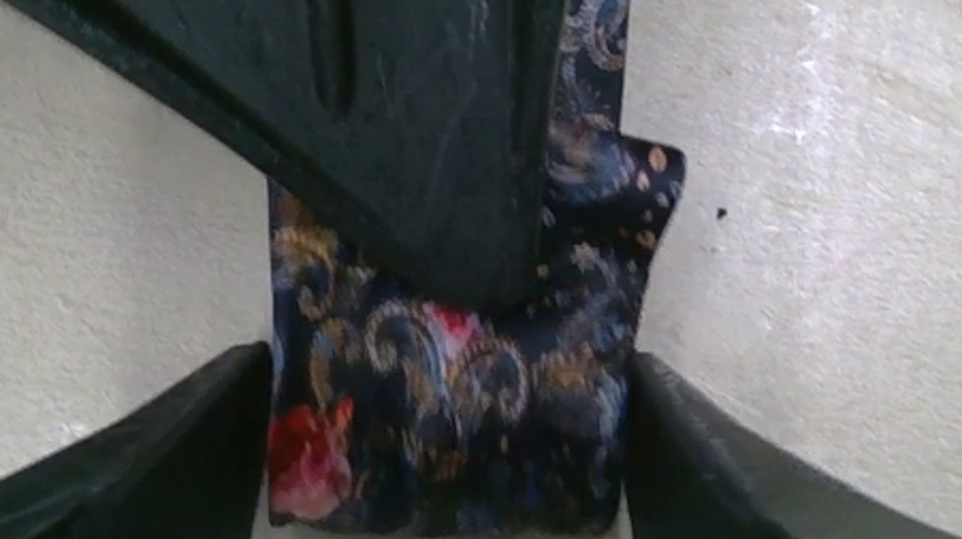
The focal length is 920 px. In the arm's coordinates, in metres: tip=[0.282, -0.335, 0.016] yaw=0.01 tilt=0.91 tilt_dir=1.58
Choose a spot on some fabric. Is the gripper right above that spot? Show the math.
Fabric: pixel (446, 431)
Going straight down, the gripper lands at: (441, 368)
Error right in the picture ≈ 0.002 m
Error up in the picture ≈ -0.006 m
Picture right, in the arm's axes = (cos(yaw), sin(yaw)) = (cos(0.01), sin(0.01)) = (1.000, 0.010)
Picture up, in the arm's axes = (-sin(yaw), cos(yaw)) = (-0.010, 1.000)
Move = error right × picture right + error up × picture up = 0.002 × (1.000, 0.010) + (-0.006) × (-0.010, 1.000) = (0.002, -0.006) m
Target = tip + move = (0.282, -0.335) + (0.002, -0.006) = (0.284, -0.341) m
Distance to move = √(0.002² + (-0.006)²) = 0.006 m
Lined up (within 0.02 m)? 0.006 < 0.02, so yes
